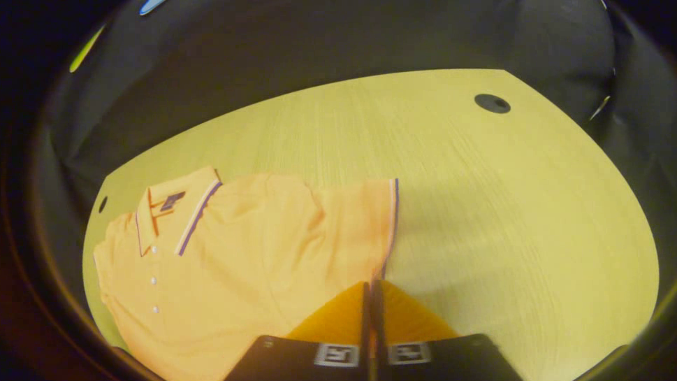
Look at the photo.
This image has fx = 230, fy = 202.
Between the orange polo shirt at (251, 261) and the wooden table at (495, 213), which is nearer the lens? wooden table
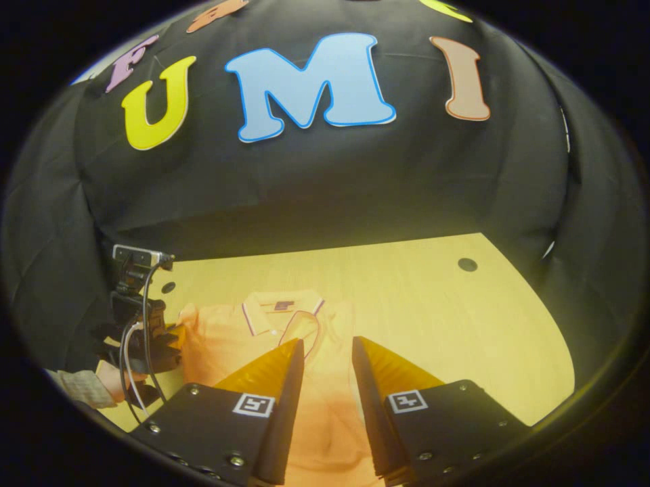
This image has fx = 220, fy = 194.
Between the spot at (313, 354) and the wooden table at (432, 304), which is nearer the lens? spot at (313, 354)
